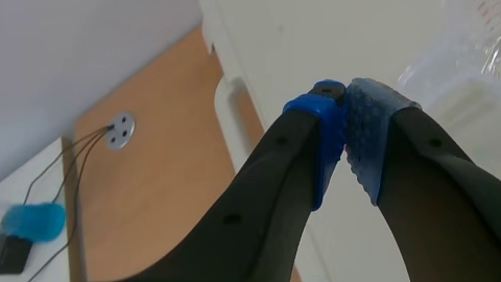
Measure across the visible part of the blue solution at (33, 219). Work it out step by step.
Physical span ≈ 6.3 cm
Edges: (33, 205), (33, 241)
Span in the image = 241 - 205 = 36 px
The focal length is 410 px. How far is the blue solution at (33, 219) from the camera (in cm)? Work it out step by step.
Depth = focal length × physical span / span in the image = 410 × 6.3 / 36 = 71.8 cm
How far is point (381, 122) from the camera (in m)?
0.100
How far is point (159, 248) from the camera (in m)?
0.638
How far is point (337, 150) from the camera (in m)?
0.114
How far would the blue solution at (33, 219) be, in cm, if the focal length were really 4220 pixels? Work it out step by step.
Depth = focal length × physical span / span in the image = 4220 × 6.3 / 36 = 738.5 cm
